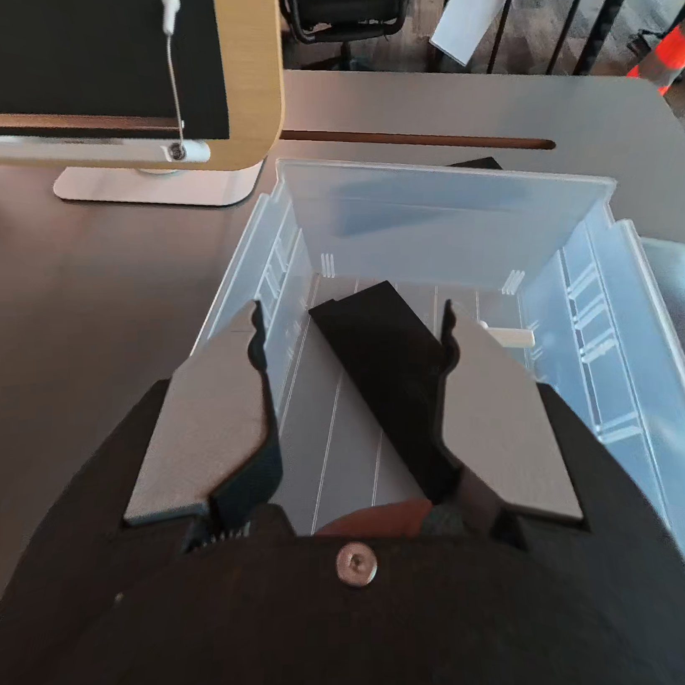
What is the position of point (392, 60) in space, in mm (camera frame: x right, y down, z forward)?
(312, -1736, 1988)

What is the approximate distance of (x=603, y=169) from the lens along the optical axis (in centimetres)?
35.0

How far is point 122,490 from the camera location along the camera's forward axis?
0.066 m

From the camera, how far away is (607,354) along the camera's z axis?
0.585 ft

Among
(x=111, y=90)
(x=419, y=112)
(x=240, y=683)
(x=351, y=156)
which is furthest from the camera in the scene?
(x=419, y=112)

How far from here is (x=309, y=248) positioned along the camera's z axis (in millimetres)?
280

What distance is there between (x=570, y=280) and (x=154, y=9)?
0.333 metres

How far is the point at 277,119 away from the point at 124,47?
0.112 meters

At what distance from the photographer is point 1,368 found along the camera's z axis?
0.280 m

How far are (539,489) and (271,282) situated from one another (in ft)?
0.619

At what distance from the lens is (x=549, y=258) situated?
24.6 centimetres

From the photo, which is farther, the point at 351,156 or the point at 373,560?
the point at 351,156

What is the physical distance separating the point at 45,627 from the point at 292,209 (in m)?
0.238

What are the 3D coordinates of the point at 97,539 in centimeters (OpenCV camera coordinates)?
(-4.0, 3.2, 5.9)

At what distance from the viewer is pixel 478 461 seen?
0.069m

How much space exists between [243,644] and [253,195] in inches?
15.04

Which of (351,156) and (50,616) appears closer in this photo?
(50,616)

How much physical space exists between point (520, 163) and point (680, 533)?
366 mm

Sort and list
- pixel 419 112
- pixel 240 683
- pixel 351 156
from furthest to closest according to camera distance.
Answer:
pixel 419 112 > pixel 351 156 > pixel 240 683

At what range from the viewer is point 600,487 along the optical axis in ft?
0.209

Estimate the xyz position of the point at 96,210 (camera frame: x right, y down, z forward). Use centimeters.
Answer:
(-26.0, -14.2, 36.4)

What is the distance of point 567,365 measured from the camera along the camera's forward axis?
211mm

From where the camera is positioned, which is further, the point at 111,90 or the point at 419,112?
the point at 419,112
